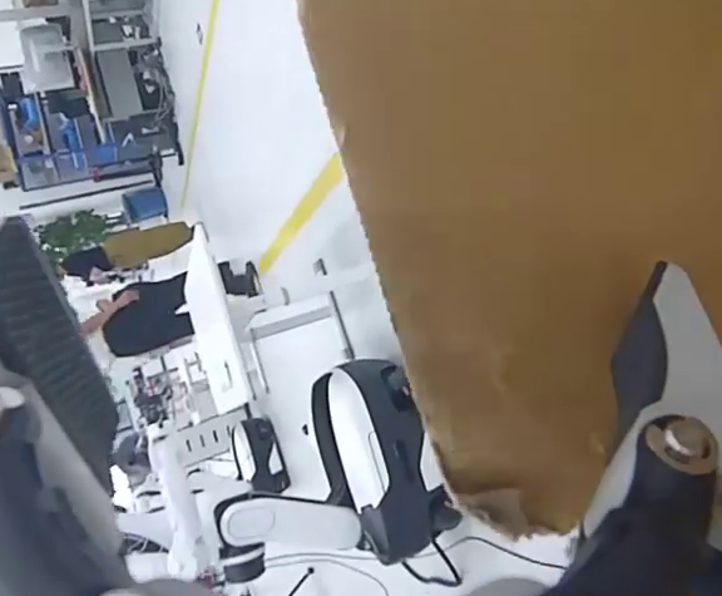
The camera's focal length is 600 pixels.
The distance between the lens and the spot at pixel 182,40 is 13.8ft.
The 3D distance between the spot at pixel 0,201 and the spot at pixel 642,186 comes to 18.1ft.
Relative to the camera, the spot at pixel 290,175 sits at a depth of 9.5ft.
